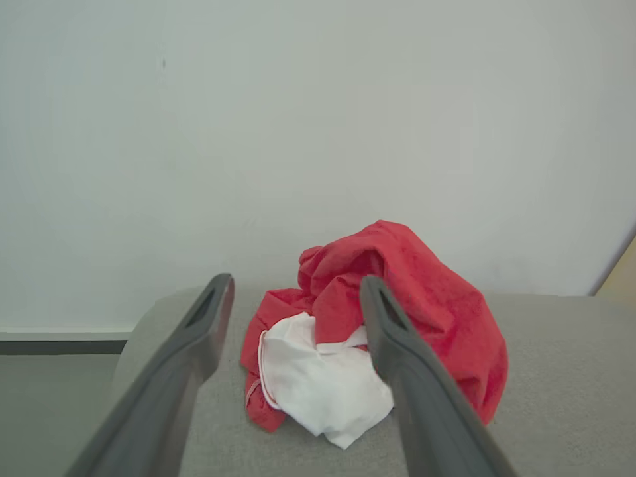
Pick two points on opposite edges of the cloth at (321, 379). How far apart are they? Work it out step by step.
Actual size ≈ 10.5 cm
Edge pixels: (295, 315), (348, 446)
Size in pixels = sqrt((348 - 295)^2 + (446 - 315)^2) = 141 px
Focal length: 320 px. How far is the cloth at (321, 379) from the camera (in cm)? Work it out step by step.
Distance from the camera = focal length * actual size / size in pixels = 320 * 10.5 / 141 = 23.8 cm
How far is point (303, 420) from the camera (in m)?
0.233
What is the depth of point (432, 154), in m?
0.660
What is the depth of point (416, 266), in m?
0.260
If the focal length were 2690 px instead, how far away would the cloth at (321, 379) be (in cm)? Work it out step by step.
Distance from the camera = focal length * actual size / size in pixels = 2690 * 10.5 / 141 = 200.3 cm
